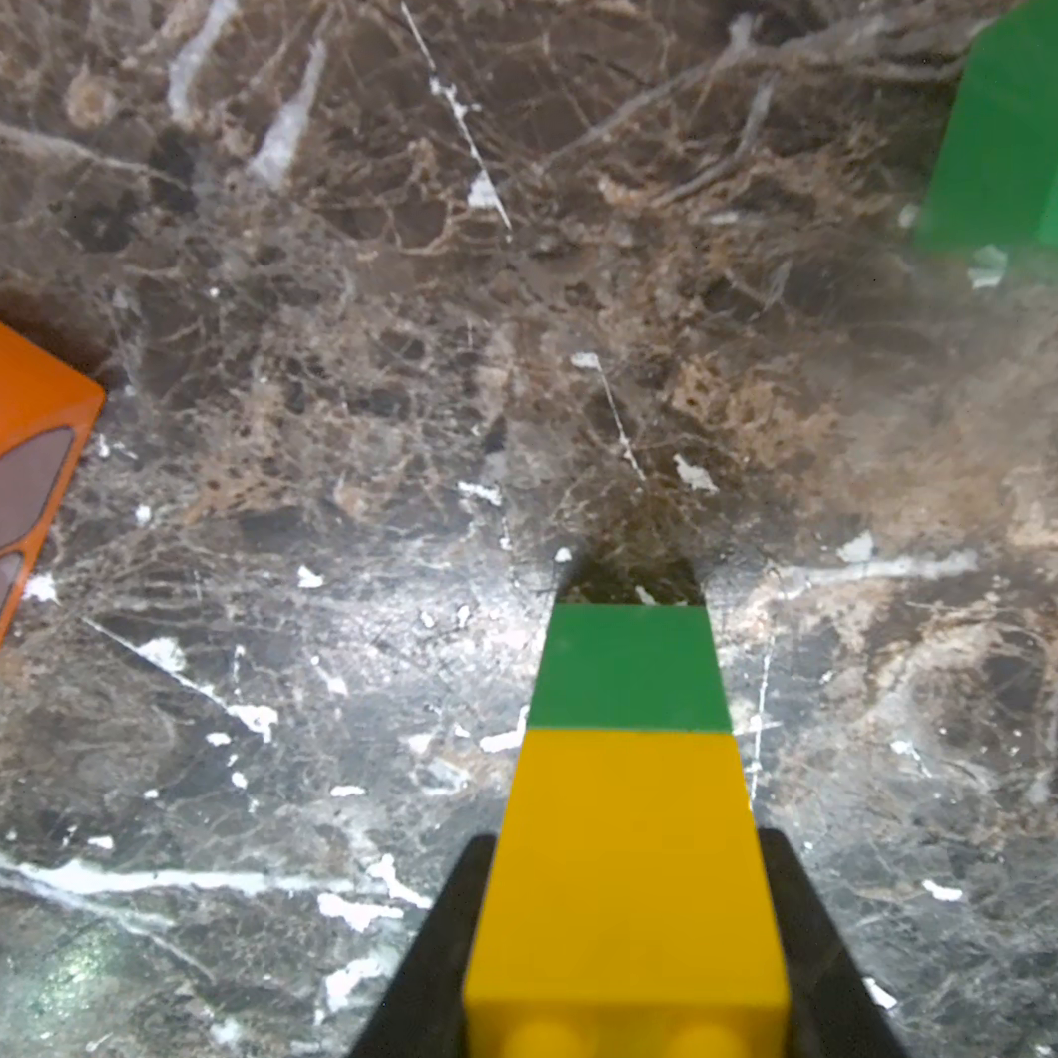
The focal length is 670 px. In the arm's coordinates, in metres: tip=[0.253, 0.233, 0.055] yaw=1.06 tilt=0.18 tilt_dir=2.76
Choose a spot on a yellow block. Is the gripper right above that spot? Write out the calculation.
Yellow block: at (626, 986)
Where the gripper would land: (637, 673)
Offset right in the image: about 0.000 m
Offset up in the image: about 0.014 m (as if seen from straight overhead; perspective puts the point's pixel below the landing spot)
Image right, in the arm's axes = (cos(yaw), sin(yaw)) = (cos(1.06), sin(1.06)) = (0.489, 0.872)
Image up, in the arm's axes = (-sin(yaw), cos(yaw)) = (-0.872, 0.489)
Move = offset right * image right + offset up * image up = 0.000 * (0.489, 0.872) + 0.014 * (-0.872, 0.489) = (-0.012, 0.007) m
New position = tip + move = (0.253, 0.233) + (-0.012, 0.007) = (0.241, 0.240) m
Distance to move = sqrt((-0.012)^2 + 0.007^2) = 0.014 m
Lined up (within 0.02 m)? 0.014 < 0.02, so yes
